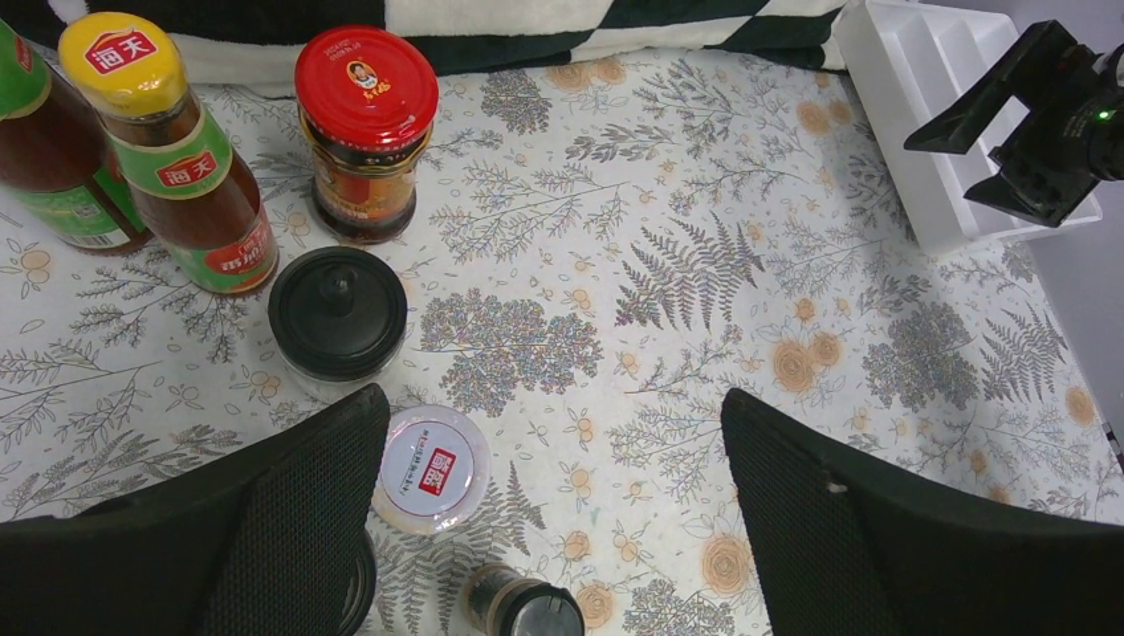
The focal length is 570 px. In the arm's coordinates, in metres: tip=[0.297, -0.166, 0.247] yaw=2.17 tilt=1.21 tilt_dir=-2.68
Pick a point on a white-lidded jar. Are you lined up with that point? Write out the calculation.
White-lidded jar: pixel (435, 473)
Where the gripper would land if lowered straight down: (461, 446)
Error right in the image ≈ -0.012 m
Error up in the image ≈ -0.012 m
Image right, in the arm's axes = (cos(yaw), sin(yaw)) = (cos(2.17), sin(2.17)) = (-0.564, 0.826)
Image up, in the arm's axes = (-sin(yaw), cos(yaw)) = (-0.826, -0.564)
Move = error right · image right + error up · image up = -0.012 · (-0.564, 0.826) + (-0.012) · (-0.826, -0.564) = (0.017, -0.003) m
Goal = tip + move = (0.297, -0.166) + (0.017, -0.003) = (0.314, -0.169) m
Distance to move = √(0.017² + (-0.003)²) = 0.017 m
Lined up (within 0.02 m)? 0.017 < 0.02, so yes
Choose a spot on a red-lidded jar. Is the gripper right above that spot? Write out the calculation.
Red-lidded jar: pixel (365, 73)
Where the gripper would land if lowered straight down: (461, 446)
Error right in the image ≈ -0.064 m
Error up in the image ≈ 0.167 m
Image right, in the arm's axes = (cos(yaw), sin(yaw)) = (cos(2.17), sin(2.17)) = (-0.564, 0.826)
Image up, in the arm's axes = (-sin(yaw), cos(yaw)) = (-0.826, -0.564)
Move = error right · image right + error up · image up = -0.064 · (-0.564, 0.826) + 0.167 · (-0.826, -0.564) = (-0.102, -0.147) m
Goal = tip + move = (0.297, -0.166) + (-0.102, -0.147) = (0.195, -0.313) m
Distance to move = √((-0.102)² + (-0.147)²) = 0.179 m
Lined up (within 0.02 m)? 0.179 ≥ 0.02, so no
